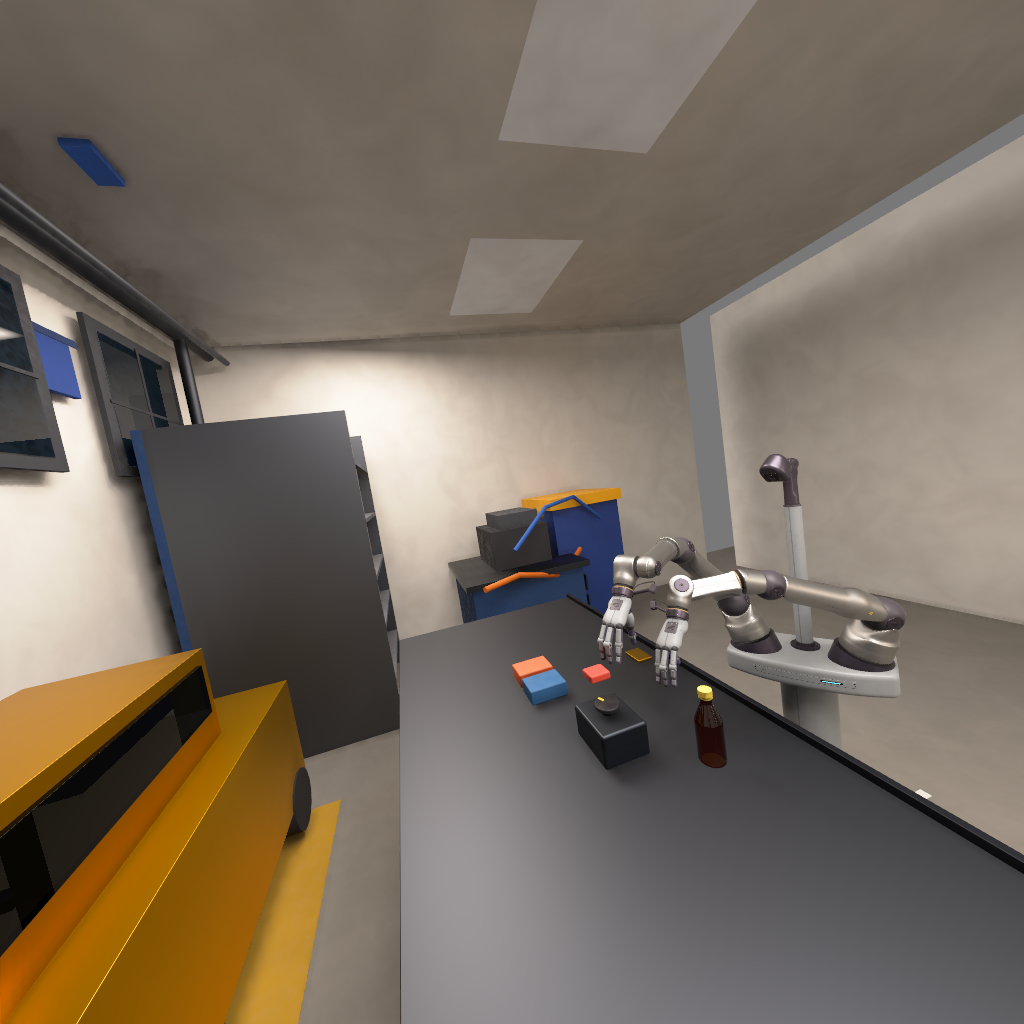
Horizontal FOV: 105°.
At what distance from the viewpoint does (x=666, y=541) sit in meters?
1.299

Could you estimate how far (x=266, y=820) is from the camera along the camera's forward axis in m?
1.575

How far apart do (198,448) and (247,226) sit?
1251 millimetres

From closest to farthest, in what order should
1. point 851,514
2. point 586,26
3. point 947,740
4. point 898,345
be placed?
1. point 586,26
2. point 947,740
3. point 898,345
4. point 851,514

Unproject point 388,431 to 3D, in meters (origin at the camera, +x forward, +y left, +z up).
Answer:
(3.821, 1.220, 0.795)

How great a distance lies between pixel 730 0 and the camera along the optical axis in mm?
1360

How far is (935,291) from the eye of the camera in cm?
288.9

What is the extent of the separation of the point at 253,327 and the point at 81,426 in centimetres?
152.4

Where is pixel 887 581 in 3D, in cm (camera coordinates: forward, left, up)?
(350.6, -340.3, -63.0)

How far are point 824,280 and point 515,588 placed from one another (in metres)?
3.989

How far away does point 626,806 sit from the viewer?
2.781 ft

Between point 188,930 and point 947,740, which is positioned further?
point 947,740

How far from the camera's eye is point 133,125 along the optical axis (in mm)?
1462

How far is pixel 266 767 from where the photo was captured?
1659 mm

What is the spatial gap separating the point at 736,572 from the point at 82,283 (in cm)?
372.0

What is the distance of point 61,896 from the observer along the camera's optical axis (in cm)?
88.5

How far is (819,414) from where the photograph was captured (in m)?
3.808

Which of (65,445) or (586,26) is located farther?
(65,445)

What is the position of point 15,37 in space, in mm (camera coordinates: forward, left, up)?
(1162, 1491, 1425)

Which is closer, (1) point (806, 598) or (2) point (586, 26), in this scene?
(1) point (806, 598)

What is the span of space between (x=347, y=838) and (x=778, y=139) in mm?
4170

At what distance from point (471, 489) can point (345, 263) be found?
86.04 inches

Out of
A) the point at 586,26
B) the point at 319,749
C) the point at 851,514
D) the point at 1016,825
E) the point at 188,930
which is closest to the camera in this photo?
the point at 188,930
